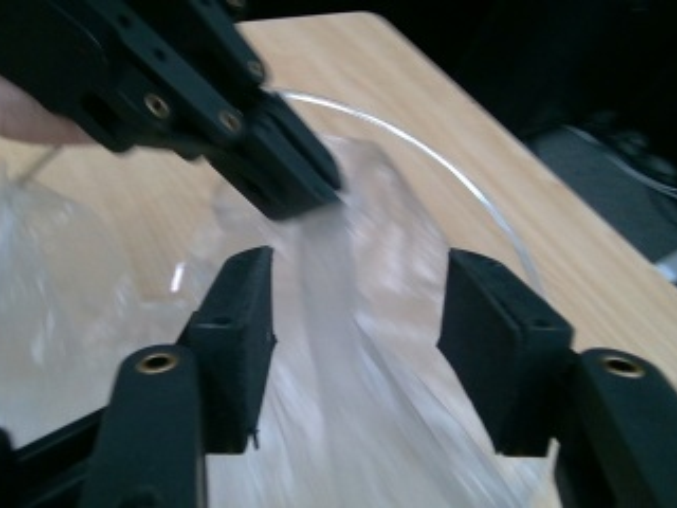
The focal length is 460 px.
the surface at (89, 320) or the surface at (303, 161) farther away = The surface at (89, 320)
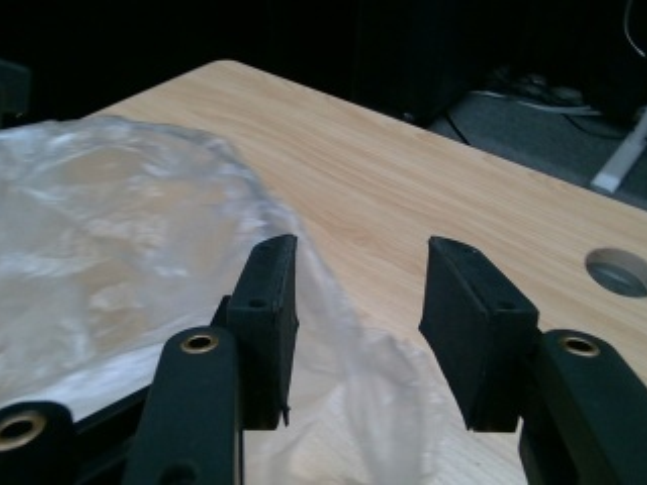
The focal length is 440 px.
the surface at (417, 249) or the surface at (419, 47) farther away = The surface at (419, 47)
